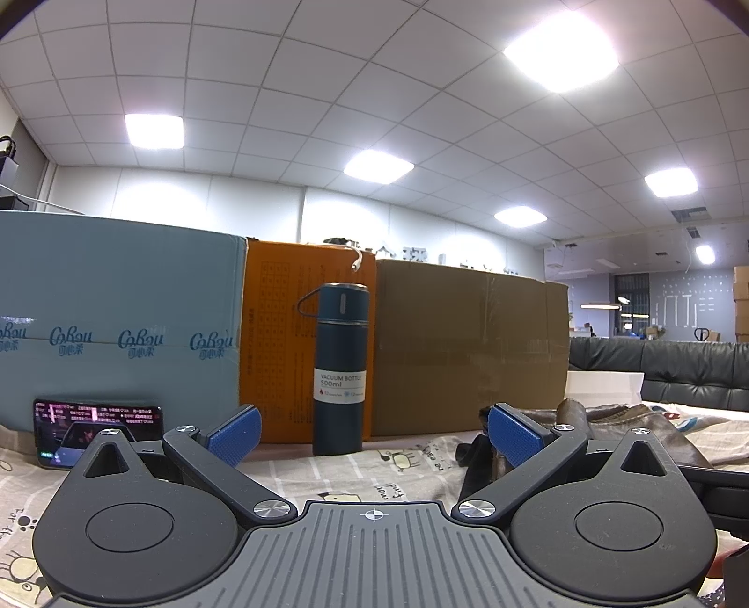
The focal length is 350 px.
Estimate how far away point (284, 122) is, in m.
2.653
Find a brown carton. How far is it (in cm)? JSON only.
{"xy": [468, 350], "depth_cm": 53.9}
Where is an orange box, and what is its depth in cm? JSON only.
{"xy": [280, 337], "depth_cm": 44.3}
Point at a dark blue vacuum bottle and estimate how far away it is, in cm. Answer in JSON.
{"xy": [340, 369], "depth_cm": 40.0}
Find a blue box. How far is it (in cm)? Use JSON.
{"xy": [116, 318], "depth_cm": 29.3}
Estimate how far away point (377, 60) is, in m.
1.842
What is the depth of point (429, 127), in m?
2.658
